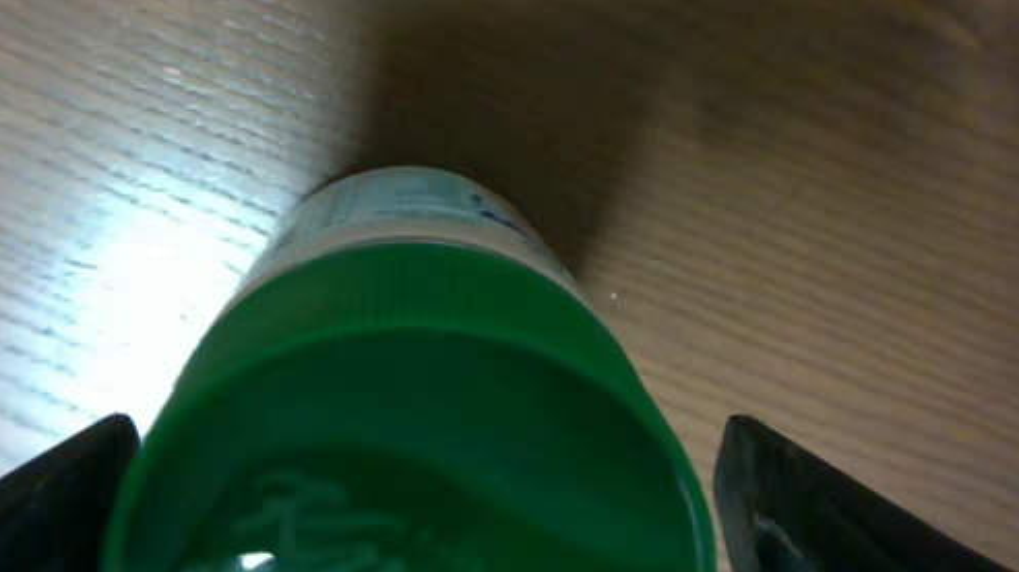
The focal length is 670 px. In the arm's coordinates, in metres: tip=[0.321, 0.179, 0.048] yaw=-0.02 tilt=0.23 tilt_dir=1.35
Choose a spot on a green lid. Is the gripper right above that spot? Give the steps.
Green lid: pixel (412, 453)
Going straight down, the gripper lands at: (420, 478)
Offset right in the picture ≈ -0.001 m
Offset up in the picture ≈ 0.017 m
Picture right, in the arm's axes = (cos(yaw), sin(yaw)) = (cos(-0.02), sin(-0.02)) = (1.000, -0.020)
Picture up, in the arm's axes = (-sin(yaw), cos(yaw)) = (0.020, 1.000)
Move = offset right × picture right + offset up × picture up = -0.001 × (1.000, -0.020) + 0.017 × (0.020, 1.000) = (-0.001, 0.017) m
Target = tip + move = (0.321, 0.179) + (-0.001, 0.017) = (0.320, 0.196) m
Length of the move = √((-0.001)² + 0.017²) = 0.017 m
Lined up (within 0.02 m)? 0.017 < 0.02, so yes
